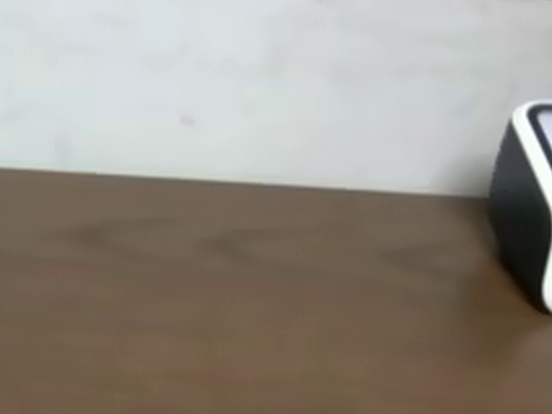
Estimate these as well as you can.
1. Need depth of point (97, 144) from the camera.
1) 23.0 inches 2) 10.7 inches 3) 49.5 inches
1)
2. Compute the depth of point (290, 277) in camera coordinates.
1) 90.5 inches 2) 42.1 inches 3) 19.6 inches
3)
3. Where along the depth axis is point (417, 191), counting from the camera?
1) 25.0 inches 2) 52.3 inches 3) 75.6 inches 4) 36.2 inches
1)
